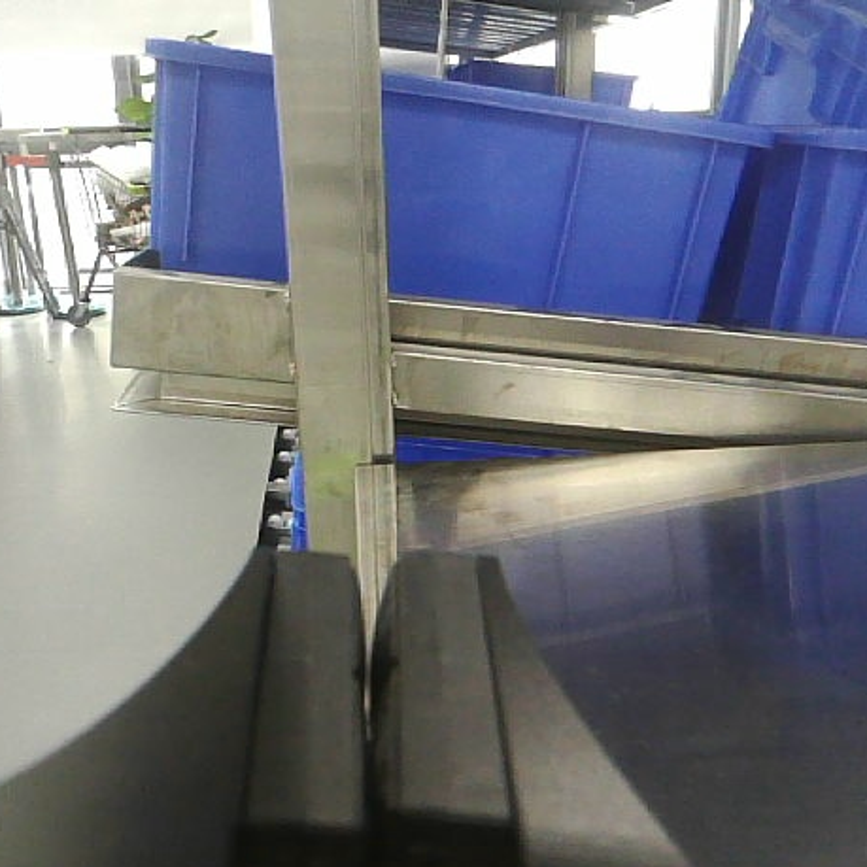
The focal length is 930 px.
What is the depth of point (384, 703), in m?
0.09
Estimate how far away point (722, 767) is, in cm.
31.5
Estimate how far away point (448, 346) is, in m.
0.65
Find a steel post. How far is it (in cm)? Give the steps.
Location: (331, 284)
Opposite edges: (291, 281), (387, 276)
Size in pixels = √((387 - 291)² + (281 - 276)²) = 96 px
True size ≈ 5.9 cm
Depth = focal length · true size / size in pixels = 930 · 5.9 / 96 = 57.2 cm
